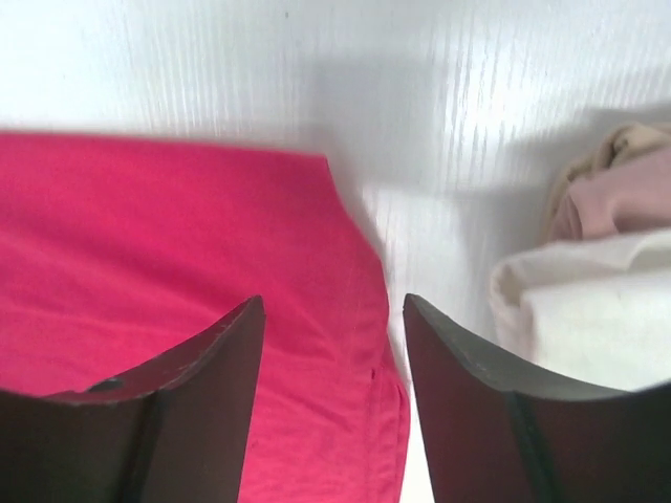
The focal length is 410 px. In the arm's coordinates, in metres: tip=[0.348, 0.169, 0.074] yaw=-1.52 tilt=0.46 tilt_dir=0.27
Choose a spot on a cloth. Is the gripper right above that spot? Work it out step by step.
Cloth: pixel (136, 240)
Going straight down, the gripper lands at: (348, 240)
Error right in the image ~ -0.112 m
Error up in the image ~ -0.003 m
Image right, in the arm's axes = (cos(yaw), sin(yaw)) = (cos(-1.52), sin(-1.52)) = (0.051, -0.999)
Image up, in the arm's axes = (-sin(yaw), cos(yaw)) = (0.999, 0.051)
Move = error right * image right + error up * image up = -0.112 * (0.051, -0.999) + (-0.003) * (0.999, 0.051) = (-0.009, 0.112) m
Goal = tip + move = (0.348, 0.169) + (-0.009, 0.112) = (0.339, 0.281) m
Length of the move = sqrt((-0.009)**2 + 0.112**2) = 0.112 m
Lined up (within 0.02 m)? 0.112 >= 0.02, so no
